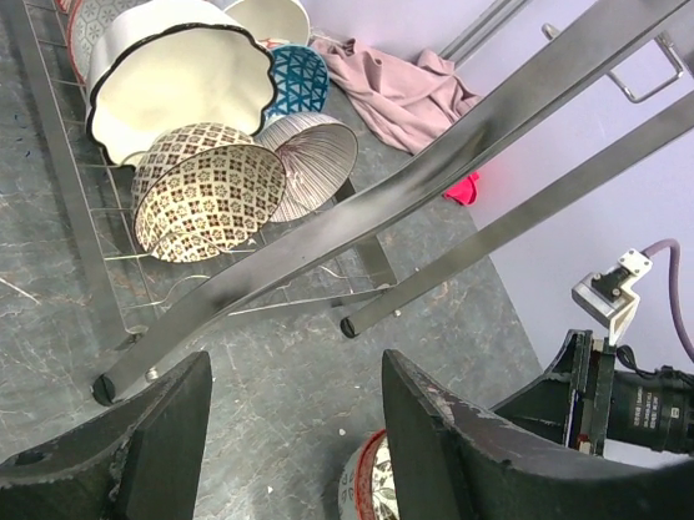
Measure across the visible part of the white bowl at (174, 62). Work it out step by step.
Physical size ≈ 12.9 cm
Edges: (88, 97), (265, 50)
Size in the image = √((265 − 88)² + (97 − 50)²) = 183 px
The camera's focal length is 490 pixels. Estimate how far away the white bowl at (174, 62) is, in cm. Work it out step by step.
Depth = focal length × physical size / size in the image = 490 × 12.9 / 183 = 34.5 cm
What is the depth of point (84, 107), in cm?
42.1
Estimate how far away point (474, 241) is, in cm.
40.1
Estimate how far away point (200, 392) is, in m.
0.131
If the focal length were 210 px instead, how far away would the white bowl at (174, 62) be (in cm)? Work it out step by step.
Depth = focal length × physical size / size in the image = 210 × 12.9 / 183 = 14.8 cm
